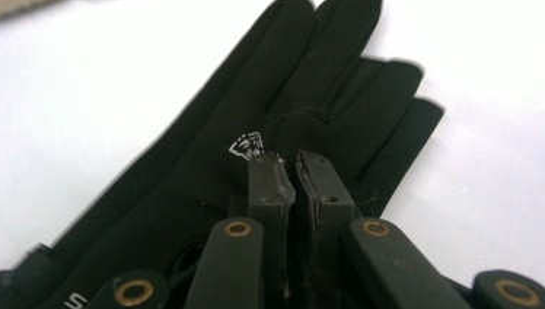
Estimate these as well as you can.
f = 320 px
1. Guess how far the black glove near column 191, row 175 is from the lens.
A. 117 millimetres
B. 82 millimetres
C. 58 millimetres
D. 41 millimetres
A
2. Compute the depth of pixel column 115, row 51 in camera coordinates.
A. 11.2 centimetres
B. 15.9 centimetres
B
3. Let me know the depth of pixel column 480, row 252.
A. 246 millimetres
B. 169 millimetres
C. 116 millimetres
C
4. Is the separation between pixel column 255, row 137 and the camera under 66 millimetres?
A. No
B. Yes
A
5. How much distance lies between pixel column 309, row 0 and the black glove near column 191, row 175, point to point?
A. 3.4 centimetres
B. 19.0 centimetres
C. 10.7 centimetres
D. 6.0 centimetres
C
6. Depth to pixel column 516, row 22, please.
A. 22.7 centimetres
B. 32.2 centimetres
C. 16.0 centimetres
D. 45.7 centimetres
C
